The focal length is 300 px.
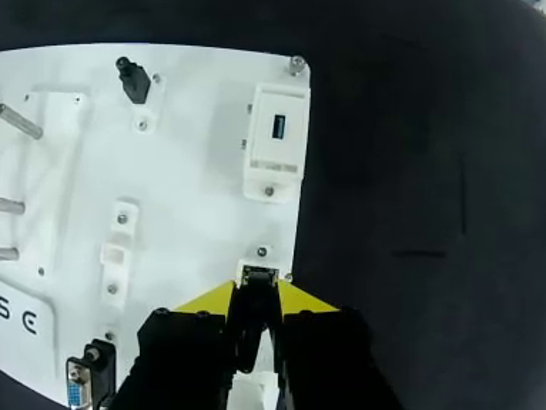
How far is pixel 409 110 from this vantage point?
184 mm

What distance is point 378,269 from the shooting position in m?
0.168

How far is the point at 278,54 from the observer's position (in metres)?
0.181

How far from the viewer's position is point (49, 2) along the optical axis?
0.174 m

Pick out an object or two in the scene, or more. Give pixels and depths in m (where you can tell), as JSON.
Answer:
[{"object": "white board", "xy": [187, 171], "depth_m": 0.160}, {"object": "dark Ethernet plug", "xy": [253, 315]}, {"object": "blue-mouthed socket", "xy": [277, 134], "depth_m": 0.144}, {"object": "small socket", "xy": [258, 272]}]

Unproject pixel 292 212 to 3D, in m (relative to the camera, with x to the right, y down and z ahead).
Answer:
(0.011, 0.004, 0.161)

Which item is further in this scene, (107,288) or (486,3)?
(486,3)

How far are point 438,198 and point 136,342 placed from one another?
0.204 metres

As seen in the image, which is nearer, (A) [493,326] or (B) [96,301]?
(B) [96,301]

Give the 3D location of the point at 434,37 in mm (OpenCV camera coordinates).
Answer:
(135, -136, 196)

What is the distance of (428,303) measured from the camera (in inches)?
6.62

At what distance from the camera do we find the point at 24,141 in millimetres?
148

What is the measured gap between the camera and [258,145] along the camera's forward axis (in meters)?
0.143

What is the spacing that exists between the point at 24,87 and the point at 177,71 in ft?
0.422

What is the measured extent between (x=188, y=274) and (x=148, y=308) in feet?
0.102

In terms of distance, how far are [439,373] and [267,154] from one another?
187 mm

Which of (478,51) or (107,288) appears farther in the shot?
(478,51)

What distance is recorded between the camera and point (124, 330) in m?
0.145
